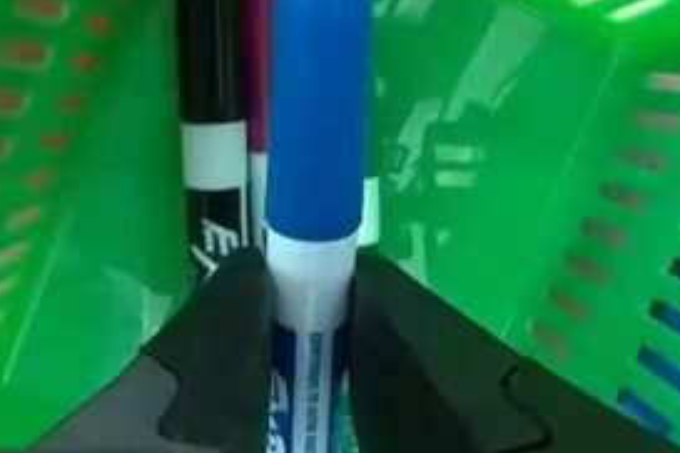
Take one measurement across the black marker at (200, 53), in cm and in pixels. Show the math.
Physical span: about 1.0 cm
Edge pixels: (177, 55), (240, 52)
Apparent span = sqrt((240 - 177)^2 + (55 - 52)^2) = 63 px
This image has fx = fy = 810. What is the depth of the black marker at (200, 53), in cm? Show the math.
Distance from the camera = focal length * physical span / apparent span = 810 * 1.0 / 63 = 12.9 cm
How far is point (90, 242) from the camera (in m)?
0.150
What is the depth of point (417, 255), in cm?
15.0
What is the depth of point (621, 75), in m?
0.145
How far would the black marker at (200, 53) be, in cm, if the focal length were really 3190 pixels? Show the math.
Distance from the camera = focal length * physical span / apparent span = 3190 * 1.0 / 63 = 50.6 cm
